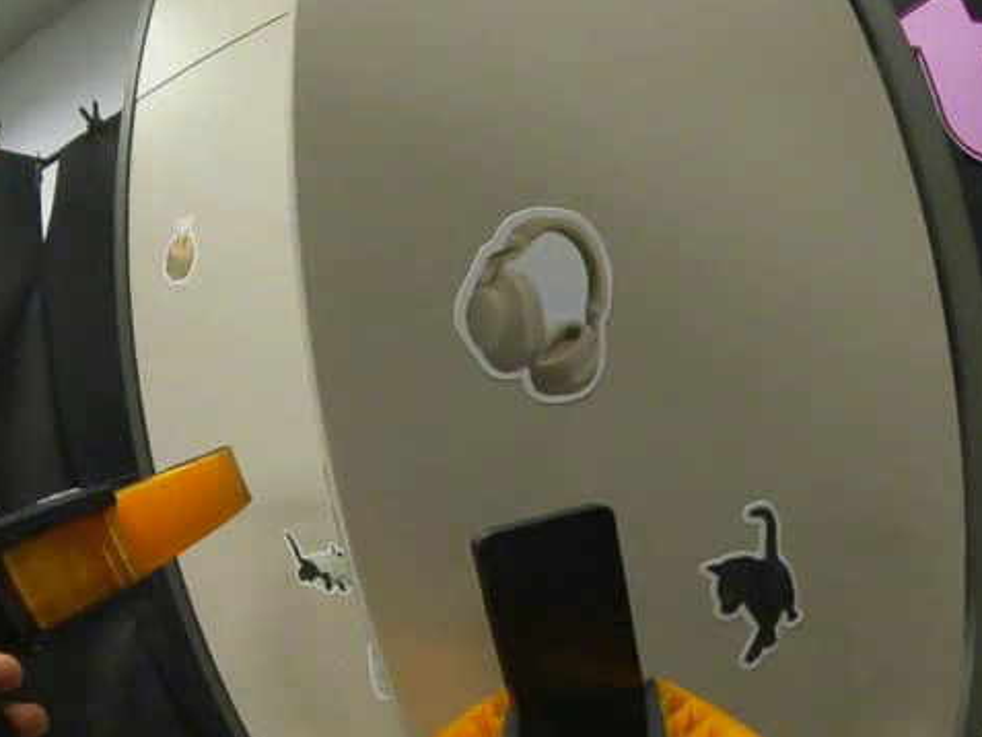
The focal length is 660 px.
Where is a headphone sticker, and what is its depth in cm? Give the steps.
Pixel: (530, 351)
Opposite edges: (457, 294), (611, 312)
Apparent size = √((611 − 457)² + (312 − 294)²) = 155 px
True size ≈ 4.1 cm
Distance from the camera = focal length × true size / apparent size = 660 × 4.1 / 155 = 17.5 cm
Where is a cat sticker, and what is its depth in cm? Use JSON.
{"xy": [750, 577], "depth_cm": 19.4}
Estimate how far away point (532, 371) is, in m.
0.166
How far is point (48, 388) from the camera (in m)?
0.962
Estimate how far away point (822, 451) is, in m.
0.209
